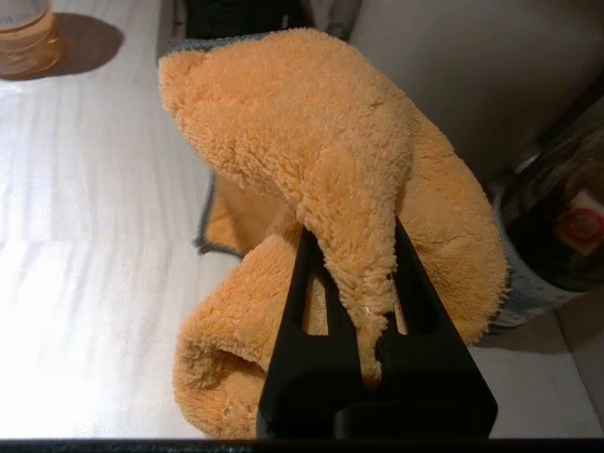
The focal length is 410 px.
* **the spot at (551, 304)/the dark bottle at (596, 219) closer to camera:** The dark bottle at (596, 219).
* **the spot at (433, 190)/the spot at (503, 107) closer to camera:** The spot at (433, 190).
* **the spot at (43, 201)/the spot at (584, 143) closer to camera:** The spot at (584, 143).
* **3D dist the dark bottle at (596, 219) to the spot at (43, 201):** 27.6 centimeters.
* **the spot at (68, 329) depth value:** 20.9 centimeters.
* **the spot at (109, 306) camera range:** 21.8 centimeters.
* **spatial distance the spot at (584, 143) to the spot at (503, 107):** 6.9 centimeters.
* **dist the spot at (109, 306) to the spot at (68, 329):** 2.1 centimeters.
